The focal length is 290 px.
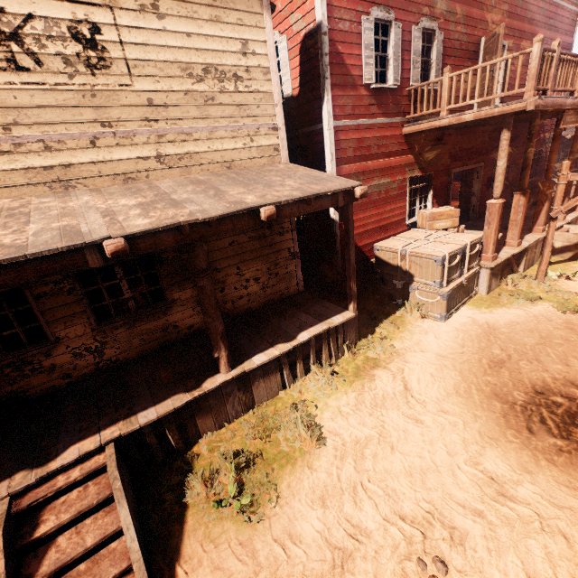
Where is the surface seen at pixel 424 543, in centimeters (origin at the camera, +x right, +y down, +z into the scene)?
(157, 295, 335)

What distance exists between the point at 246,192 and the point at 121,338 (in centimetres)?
375

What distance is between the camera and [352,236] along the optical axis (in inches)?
233

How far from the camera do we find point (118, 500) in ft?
11.6

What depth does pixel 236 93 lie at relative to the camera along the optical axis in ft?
18.7

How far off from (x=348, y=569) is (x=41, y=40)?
786 cm

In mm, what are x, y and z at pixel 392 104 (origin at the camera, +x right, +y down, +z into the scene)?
(2958, -5282, 8266)

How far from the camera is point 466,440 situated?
4457 mm

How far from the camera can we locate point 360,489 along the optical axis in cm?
397

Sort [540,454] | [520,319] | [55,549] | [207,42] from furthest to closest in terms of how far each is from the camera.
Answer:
[520,319] → [207,42] → [540,454] → [55,549]

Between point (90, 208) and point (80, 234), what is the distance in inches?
38.9

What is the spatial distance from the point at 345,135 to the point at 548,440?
750cm

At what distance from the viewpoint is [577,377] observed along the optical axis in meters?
5.29

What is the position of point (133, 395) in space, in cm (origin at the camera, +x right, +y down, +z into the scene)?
(-262, 178, 485)

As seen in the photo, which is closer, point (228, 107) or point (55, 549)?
point (55, 549)

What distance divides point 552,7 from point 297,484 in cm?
1961

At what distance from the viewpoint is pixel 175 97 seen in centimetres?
514

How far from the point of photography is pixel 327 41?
260 inches

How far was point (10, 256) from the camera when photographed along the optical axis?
2.76m

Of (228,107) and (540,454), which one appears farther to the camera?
(228,107)

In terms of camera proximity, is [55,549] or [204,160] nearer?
[55,549]

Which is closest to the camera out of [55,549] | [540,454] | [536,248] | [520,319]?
[55,549]

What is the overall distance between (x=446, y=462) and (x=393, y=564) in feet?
5.17
